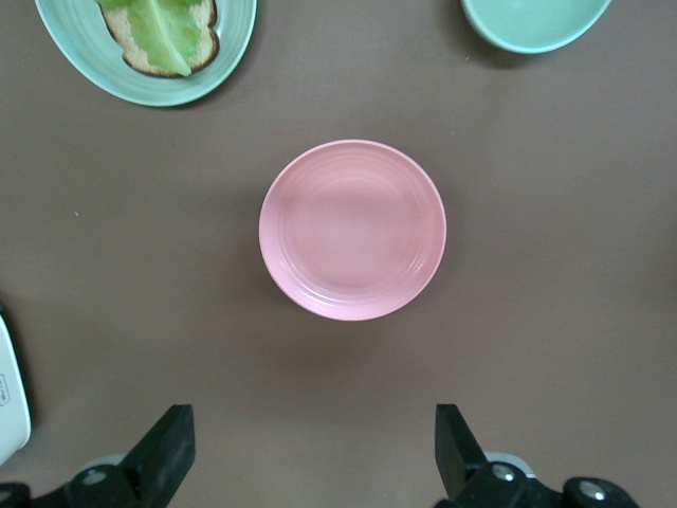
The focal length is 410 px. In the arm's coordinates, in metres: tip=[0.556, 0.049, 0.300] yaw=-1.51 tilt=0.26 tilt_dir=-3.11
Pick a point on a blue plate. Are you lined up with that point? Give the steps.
Blue plate: at (74, 21)
Going straight down, the gripper lands at: (334, 220)
Offset right in the picture: about -0.238 m
Offset up in the picture: about 0.197 m
Picture right, in the arm's axes = (cos(yaw), sin(yaw)) = (cos(-1.51), sin(-1.51)) = (0.061, -0.998)
Picture up, in the arm's axes = (-sin(yaw), cos(yaw)) = (0.998, 0.061)
Move = offset right * picture right + offset up * picture up = -0.238 * (0.061, -0.998) + 0.197 * (0.998, 0.061) = (0.182, 0.250) m
Target = tip + move = (0.556, 0.049) + (0.182, 0.250) = (0.738, 0.299) m
Distance to move = sqrt(0.182^2 + 0.250^2) = 0.309 m
Lined up (within 0.02 m)? 0.309 >= 0.02, so no
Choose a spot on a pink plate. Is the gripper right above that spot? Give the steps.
Pink plate: at (353, 224)
Going straight down, the gripper lands at: (334, 220)
Offset right in the picture: about 0.022 m
Offset up in the picture: about -0.005 m
Picture right, in the arm's axes = (cos(yaw), sin(yaw)) = (cos(-1.51), sin(-1.51)) = (0.061, -0.998)
Picture up, in the arm's axes = (-sin(yaw), cos(yaw)) = (0.998, 0.061)
Move = offset right * picture right + offset up * picture up = 0.022 * (0.061, -0.998) + (-0.005) * (0.998, 0.061) = (-0.004, -0.022) m
Target = tip + move = (0.556, 0.049) + (-0.004, -0.022) = (0.552, 0.027) m
Distance to move = sqrt((-0.004)^2 + (-0.022)^2) = 0.022 m
Lined up (within 0.02 m)? 0.022 >= 0.02, so no
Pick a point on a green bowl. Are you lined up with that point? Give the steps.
Green bowl: at (515, 25)
Going straight down, the gripper lands at: (334, 220)
Offset right in the picture: about 0.176 m
Offset up in the picture: about 0.188 m
Picture right, in the arm's axes = (cos(yaw), sin(yaw)) = (cos(-1.51), sin(-1.51)) = (0.061, -0.998)
Picture up, in the arm's axes = (-sin(yaw), cos(yaw)) = (0.998, 0.061)
Move = offset right * picture right + offset up * picture up = 0.176 * (0.061, -0.998) + 0.188 * (0.998, 0.061) = (0.198, -0.164) m
Target = tip + move = (0.556, 0.049) + (0.198, -0.164) = (0.754, -0.115) m
Distance to move = sqrt(0.198^2 + (-0.164)^2) = 0.257 m
Lined up (within 0.02 m)? 0.257 >= 0.02, so no
